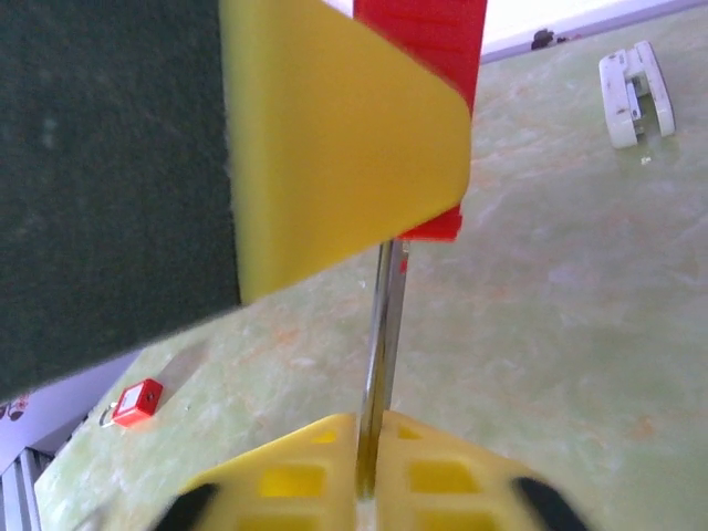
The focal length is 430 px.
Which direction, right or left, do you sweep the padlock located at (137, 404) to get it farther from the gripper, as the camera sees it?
left
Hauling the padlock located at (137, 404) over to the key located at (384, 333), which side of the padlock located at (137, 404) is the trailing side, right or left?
left
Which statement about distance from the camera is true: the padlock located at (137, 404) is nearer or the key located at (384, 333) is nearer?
the key is nearer
